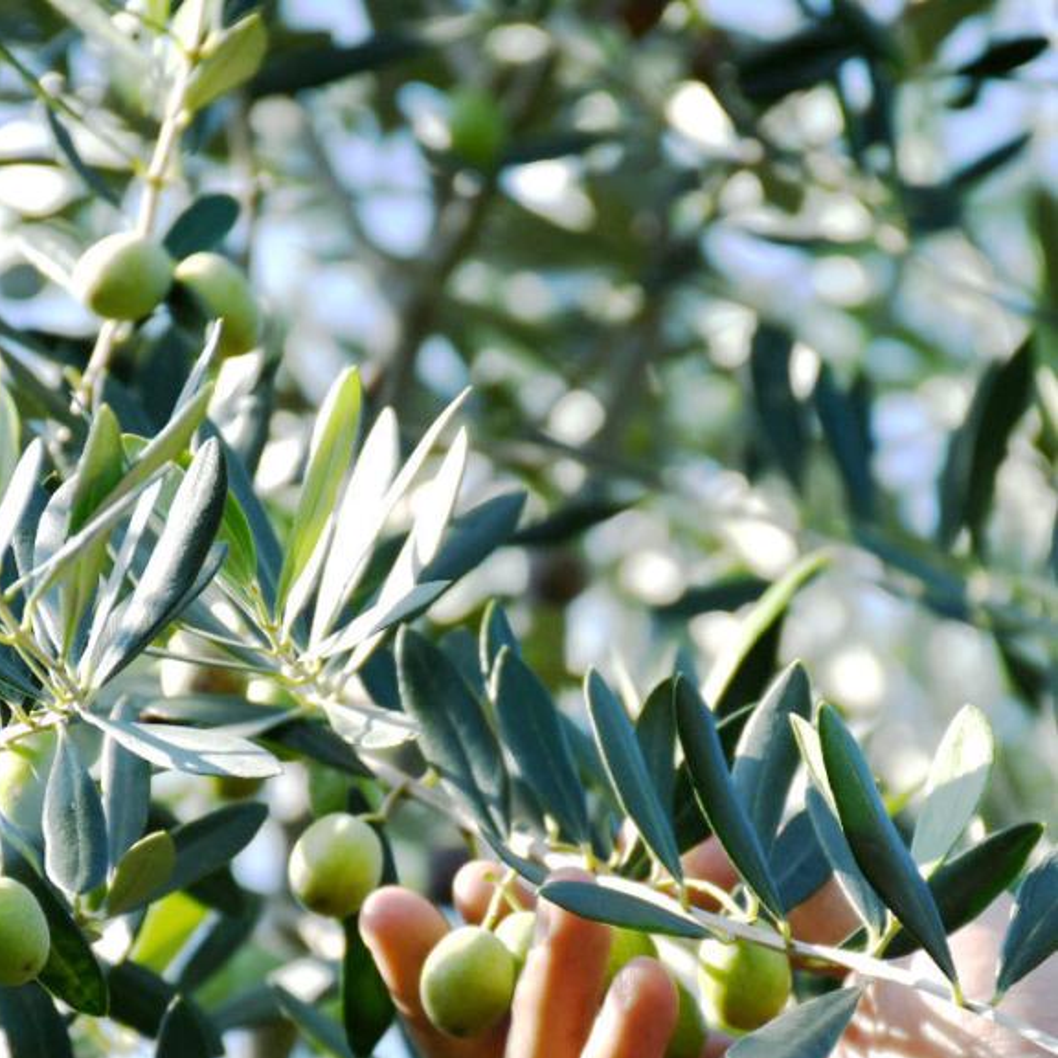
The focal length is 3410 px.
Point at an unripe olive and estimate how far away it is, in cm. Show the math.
Location: (467, 981)
Opposite edges: (450, 1036), (485, 930)
Span in the image = √((485 - 450)² + (1036 - 930)²) = 112 px
Real span ≈ 2.2 cm
Distance = focal length · real span / span in the image = 3410 · 2.2 / 112 = 67.0 cm
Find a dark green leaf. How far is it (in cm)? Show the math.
Location: (877, 838)
Opposite edges: (818, 709), (950, 978)
Span in the image = √((950 - 818)² + (978 - 709)²) = 300 px
Real span ≈ 5.1 cm
Distance = focal length · real span / span in the image = 3410 · 5.1 / 300 = 58.0 cm
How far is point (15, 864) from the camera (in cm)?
63.6
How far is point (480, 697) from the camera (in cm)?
69.9
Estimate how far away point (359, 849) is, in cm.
71.2
